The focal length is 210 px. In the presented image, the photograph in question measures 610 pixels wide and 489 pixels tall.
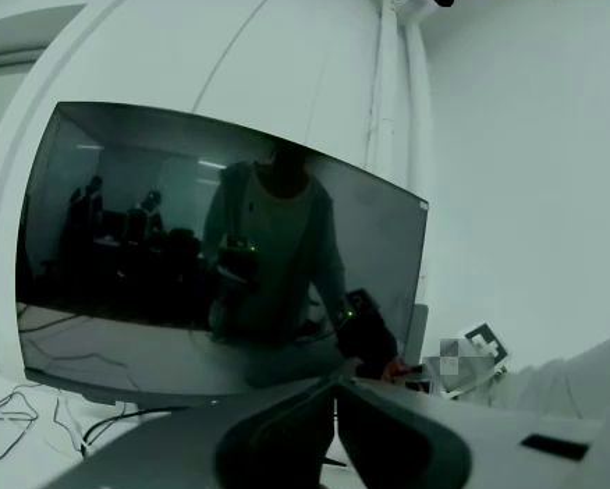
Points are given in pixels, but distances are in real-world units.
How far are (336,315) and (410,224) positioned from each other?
0.20 meters

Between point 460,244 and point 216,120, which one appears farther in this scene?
point 460,244

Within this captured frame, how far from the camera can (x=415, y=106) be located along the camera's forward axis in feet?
2.44

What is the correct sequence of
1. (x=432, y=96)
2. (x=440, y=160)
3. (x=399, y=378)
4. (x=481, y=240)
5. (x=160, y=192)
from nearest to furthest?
(x=160, y=192) → (x=399, y=378) → (x=481, y=240) → (x=440, y=160) → (x=432, y=96)

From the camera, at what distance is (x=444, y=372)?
0.19 metres

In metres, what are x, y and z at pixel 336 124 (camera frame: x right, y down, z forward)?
(0.091, -0.390, 0.643)

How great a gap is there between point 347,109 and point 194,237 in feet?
2.25

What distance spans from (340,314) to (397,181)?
628 mm

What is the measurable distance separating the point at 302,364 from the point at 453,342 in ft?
0.67

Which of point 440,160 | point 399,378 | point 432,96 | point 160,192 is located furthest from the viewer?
point 432,96

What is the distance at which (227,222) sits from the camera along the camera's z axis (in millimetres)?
246

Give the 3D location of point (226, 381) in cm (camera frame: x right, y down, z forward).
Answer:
(-10.8, 17.3, 23.6)

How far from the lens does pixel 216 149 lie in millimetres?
244

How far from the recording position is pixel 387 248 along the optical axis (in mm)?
321

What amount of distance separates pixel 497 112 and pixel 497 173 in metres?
0.33

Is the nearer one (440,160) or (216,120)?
(216,120)

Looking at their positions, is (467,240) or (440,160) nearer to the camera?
(467,240)

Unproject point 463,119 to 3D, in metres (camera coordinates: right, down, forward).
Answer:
(0.626, -0.550, 0.679)

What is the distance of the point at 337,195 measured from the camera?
29.4 centimetres

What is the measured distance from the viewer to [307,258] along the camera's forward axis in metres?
0.28

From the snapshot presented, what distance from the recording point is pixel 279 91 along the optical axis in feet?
1.87

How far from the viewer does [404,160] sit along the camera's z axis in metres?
0.76

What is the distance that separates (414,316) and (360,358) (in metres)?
0.29
